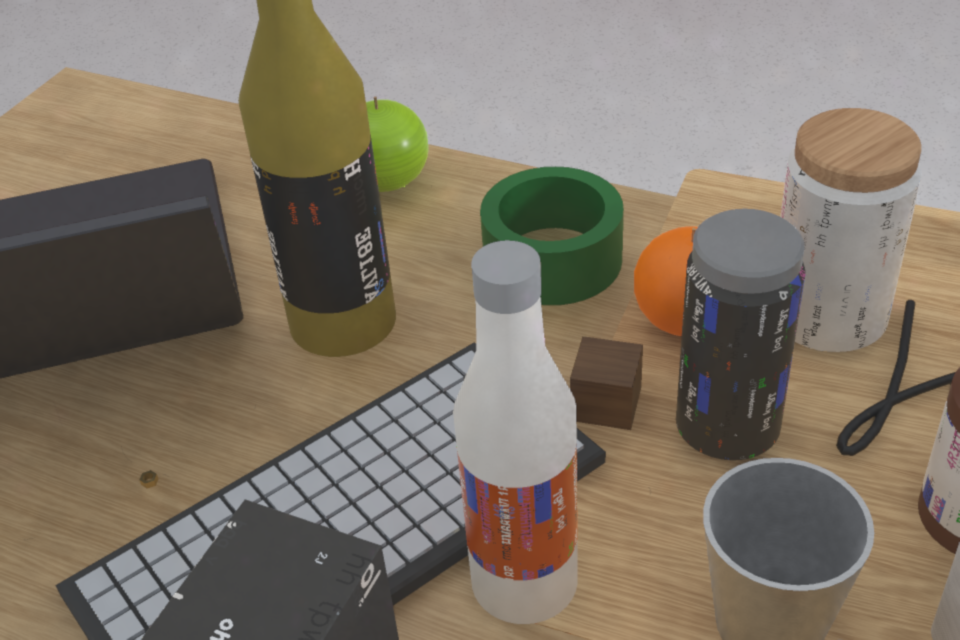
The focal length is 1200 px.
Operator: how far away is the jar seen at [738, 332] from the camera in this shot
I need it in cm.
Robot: 65.7 cm.
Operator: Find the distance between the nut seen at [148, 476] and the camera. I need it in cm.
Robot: 75.2 cm.
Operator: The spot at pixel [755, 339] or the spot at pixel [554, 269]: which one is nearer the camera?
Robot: The spot at pixel [755, 339].
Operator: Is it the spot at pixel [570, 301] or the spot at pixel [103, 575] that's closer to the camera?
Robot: The spot at pixel [103, 575].
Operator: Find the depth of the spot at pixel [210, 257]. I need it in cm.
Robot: 73.8 cm.
